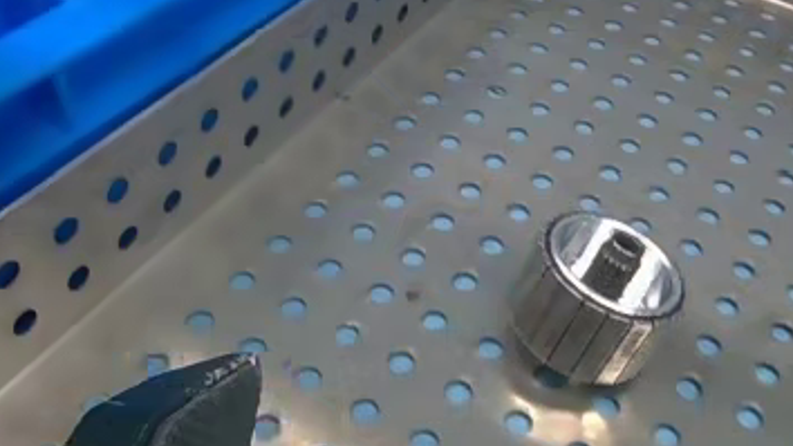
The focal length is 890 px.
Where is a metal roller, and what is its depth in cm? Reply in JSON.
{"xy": [596, 290], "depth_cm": 20.7}
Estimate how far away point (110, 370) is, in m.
0.21
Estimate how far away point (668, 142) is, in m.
0.29
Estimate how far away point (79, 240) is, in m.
0.20
